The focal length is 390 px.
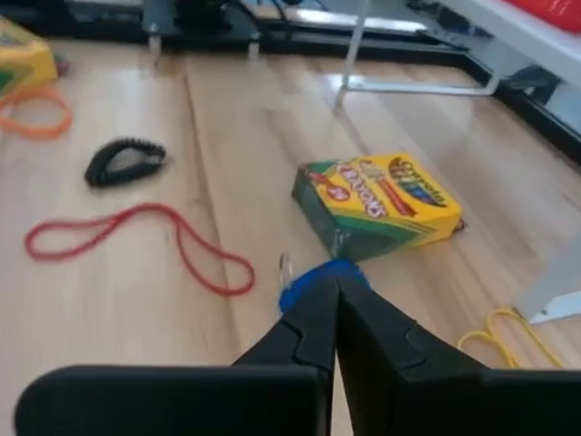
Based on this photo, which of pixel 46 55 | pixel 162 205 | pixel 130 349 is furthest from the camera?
pixel 46 55

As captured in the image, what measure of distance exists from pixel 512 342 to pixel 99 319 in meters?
0.230

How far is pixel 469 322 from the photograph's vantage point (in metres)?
0.232

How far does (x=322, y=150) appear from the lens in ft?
1.120

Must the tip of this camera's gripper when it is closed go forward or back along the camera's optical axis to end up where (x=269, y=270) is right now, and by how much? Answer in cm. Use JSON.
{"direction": "forward", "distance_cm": 12.8}

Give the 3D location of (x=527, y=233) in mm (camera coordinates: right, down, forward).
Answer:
(189, 12, 305)

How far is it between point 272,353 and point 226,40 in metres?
0.435

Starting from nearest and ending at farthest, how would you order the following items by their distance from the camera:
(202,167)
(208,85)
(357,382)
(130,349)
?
(357,382)
(130,349)
(202,167)
(208,85)

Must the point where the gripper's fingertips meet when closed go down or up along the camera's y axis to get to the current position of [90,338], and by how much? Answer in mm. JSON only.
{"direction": "down", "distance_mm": 38}

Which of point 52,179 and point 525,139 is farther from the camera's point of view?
point 525,139

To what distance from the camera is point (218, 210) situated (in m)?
0.267

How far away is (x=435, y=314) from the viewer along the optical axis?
0.232 m

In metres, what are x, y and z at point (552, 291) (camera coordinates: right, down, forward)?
(0.150, 0.042, 0.217)

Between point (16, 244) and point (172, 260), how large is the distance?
0.278 feet

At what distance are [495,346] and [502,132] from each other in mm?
294

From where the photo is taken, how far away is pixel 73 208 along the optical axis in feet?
0.812

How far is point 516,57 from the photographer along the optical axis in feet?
1.556

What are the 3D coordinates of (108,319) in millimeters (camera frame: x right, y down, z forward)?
(-91, 51, 198)

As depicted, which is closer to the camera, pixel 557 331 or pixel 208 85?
pixel 557 331

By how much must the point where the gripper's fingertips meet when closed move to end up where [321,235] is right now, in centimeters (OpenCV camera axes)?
(0.6, -0.8, 14.9)

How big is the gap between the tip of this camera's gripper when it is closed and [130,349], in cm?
12.8

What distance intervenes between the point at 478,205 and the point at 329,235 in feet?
0.502

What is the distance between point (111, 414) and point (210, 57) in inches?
17.95

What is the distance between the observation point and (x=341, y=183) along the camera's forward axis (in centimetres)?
26.5

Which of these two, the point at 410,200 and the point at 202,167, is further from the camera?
the point at 202,167

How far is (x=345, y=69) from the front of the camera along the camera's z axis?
0.436 m

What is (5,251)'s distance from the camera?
217 millimetres
